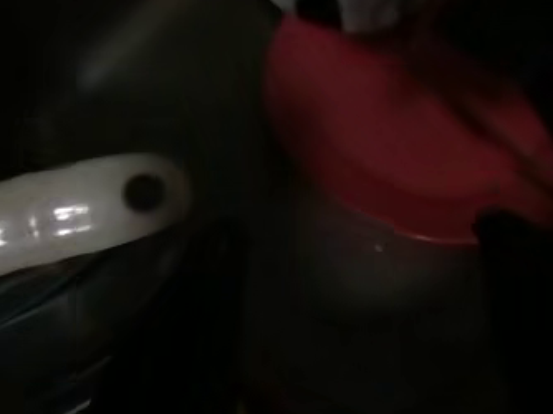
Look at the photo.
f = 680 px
> depth from camera for the spot at x=305, y=214
Tell me briefly.
Its depth is about 381 millimetres.
> depth from camera for the spot at x=196, y=105
Tell me briefly.
Its depth is about 400 millimetres.
> depth from camera for the spot at x=373, y=96
Tell me briefly.
Its depth is about 401 millimetres.
> depth from camera for the spot at x=293, y=10
Tell me briefly.
Its depth is about 412 millimetres.
> depth from camera for the spot at x=464, y=206
Tell me briefly.
Its depth is about 368 millimetres.
